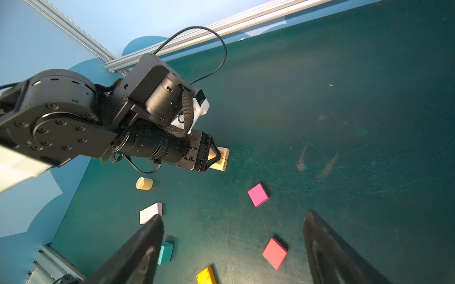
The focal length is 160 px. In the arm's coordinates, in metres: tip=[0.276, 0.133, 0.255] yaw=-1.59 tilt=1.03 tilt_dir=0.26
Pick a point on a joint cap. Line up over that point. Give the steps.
Joint cap: pixel (56, 128)
Spot straight below the gripper: (284, 222)
Error right in the image ≈ -0.144 m
Error up in the image ≈ 0.070 m
Image right, in the arm's axes = (cos(yaw), sin(yaw)) = (cos(-1.59), sin(-1.59)) = (-0.019, -1.000)
Image up, in the arm's axes = (-sin(yaw), cos(yaw)) = (1.000, -0.019)
Move = error right × image right + error up × image up = -0.144 × (-0.019, -1.000) + 0.070 × (1.000, -0.019) = (0.073, 0.143) m
Target = tip + move = (0.276, 0.133) + (0.073, 0.143) = (0.349, 0.276) m
Distance to move = √(0.073² + 0.143²) = 0.161 m
Lined up before moving (within 0.02 m)? 0.161 ≥ 0.02, so no
